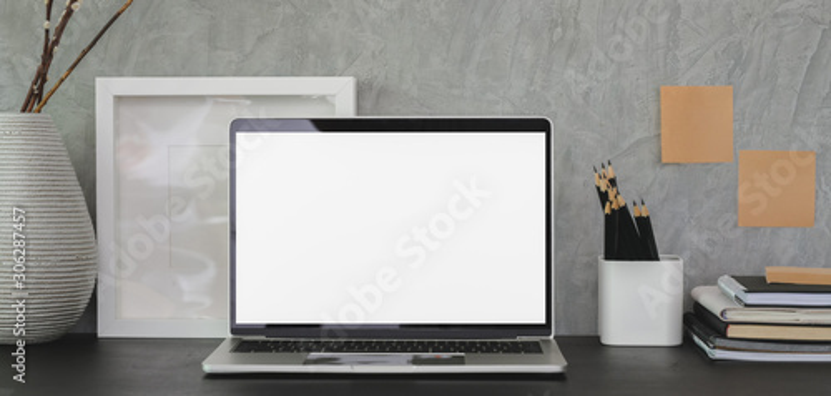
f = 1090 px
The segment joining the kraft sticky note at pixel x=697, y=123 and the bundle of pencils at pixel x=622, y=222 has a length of 6 inches.
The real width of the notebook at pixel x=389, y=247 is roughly 12 inches.
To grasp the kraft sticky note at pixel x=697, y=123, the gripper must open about 3 inches.
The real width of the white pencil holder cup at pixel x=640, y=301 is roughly 3 inches.
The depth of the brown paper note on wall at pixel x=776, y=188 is 43 inches.
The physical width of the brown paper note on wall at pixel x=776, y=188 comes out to 3 inches.
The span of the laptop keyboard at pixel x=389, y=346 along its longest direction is 11 inches.
